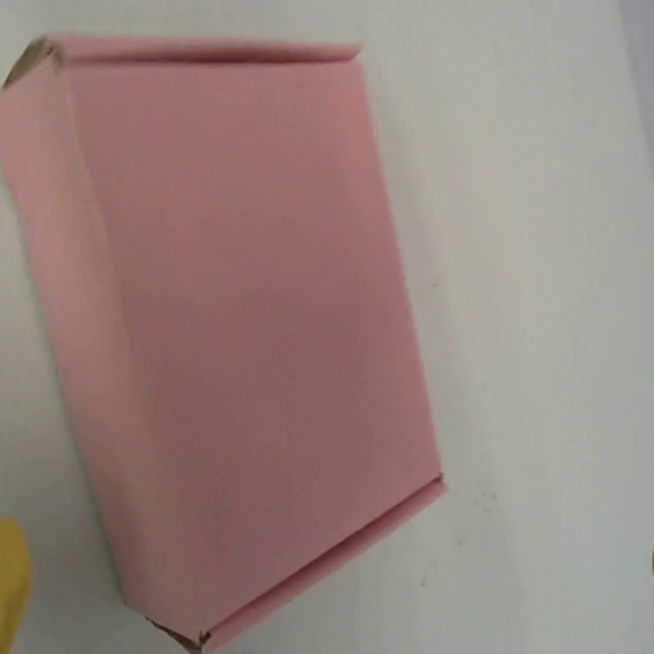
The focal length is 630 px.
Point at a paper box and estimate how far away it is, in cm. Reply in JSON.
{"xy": [226, 362], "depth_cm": 15.7}
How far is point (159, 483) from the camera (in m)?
0.147
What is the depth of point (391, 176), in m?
0.270
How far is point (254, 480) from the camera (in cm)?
16.1
